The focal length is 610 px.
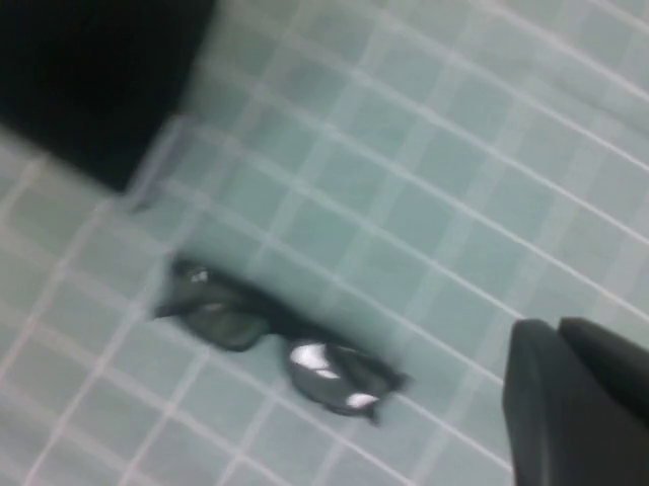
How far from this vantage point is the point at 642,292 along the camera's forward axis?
15.24 inches

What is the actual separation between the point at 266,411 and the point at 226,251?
0.331ft

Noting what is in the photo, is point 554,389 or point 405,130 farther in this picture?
point 405,130

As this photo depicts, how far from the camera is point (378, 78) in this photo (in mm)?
403

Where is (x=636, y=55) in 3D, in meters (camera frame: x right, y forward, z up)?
(0.200, 0.395, 0.128)

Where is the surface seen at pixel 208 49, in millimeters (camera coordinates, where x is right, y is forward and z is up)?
(-74, 401, 135)

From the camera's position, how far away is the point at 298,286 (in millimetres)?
382

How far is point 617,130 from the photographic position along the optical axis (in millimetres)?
394

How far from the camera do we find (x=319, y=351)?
0.376 meters

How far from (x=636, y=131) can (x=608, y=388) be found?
359 millimetres

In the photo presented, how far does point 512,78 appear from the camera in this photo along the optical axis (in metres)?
0.398

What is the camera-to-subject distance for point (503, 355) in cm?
38.0

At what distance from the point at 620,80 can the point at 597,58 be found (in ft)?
0.066

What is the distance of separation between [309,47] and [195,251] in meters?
0.153

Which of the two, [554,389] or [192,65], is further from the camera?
[192,65]

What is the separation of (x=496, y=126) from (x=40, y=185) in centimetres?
29.0

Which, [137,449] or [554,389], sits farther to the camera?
[137,449]

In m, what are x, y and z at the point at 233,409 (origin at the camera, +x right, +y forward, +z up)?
(-0.053, 0.369, -0.092)

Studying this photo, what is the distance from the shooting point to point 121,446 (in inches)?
14.33

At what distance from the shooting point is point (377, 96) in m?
0.401
